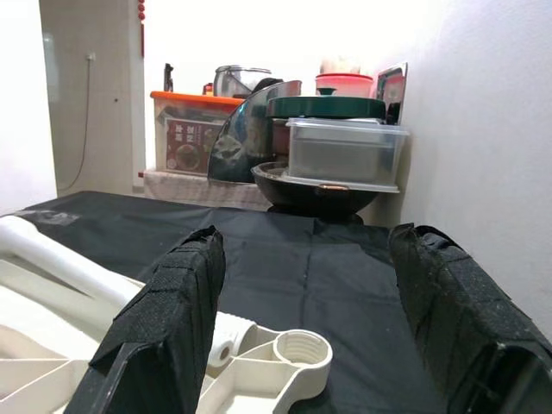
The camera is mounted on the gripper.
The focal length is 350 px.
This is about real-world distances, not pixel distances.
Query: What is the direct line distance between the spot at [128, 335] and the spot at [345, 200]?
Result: 795 mm
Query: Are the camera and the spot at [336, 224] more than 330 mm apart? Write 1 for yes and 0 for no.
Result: 1
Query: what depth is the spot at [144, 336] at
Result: 60 mm
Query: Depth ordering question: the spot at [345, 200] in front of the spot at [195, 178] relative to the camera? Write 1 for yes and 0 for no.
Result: 1
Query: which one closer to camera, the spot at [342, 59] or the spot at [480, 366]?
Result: The spot at [480, 366]
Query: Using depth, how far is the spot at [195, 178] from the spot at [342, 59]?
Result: 746 mm
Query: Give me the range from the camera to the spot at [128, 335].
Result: 61 mm
